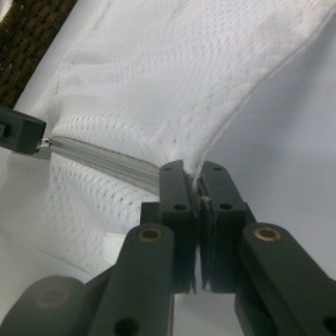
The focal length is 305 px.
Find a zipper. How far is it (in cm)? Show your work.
Location: (105, 160)
Endpoints: (99, 172), (108, 150)
Span in the image = sqrt((108 - 99)^2 + (172 - 150)^2) = 24 px
True span ≈ 1.5 cm
Depth = focal length * true span / span in the image = 305 * 1.5 / 24 = 19.1 cm
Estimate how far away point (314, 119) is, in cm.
14.5
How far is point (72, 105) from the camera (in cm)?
28.3
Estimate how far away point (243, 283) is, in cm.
7.4
